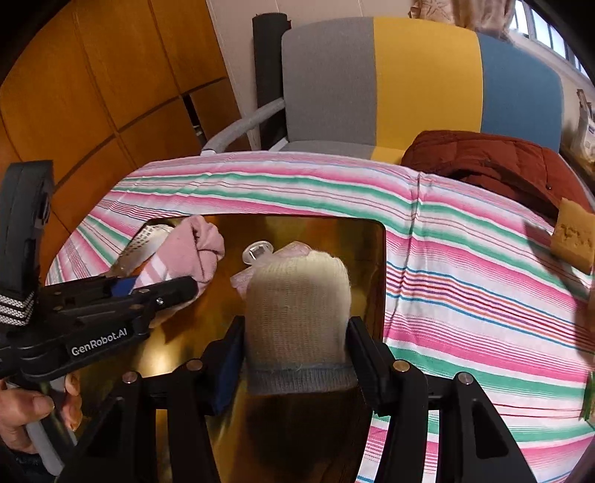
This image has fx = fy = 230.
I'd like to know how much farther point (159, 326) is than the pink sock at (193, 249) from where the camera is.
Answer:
0.031 metres
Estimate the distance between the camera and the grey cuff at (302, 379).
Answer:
0.094 metres
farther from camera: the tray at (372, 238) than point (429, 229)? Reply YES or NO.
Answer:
NO
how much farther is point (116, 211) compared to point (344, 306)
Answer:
0.333 metres
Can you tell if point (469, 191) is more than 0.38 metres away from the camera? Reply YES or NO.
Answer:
NO
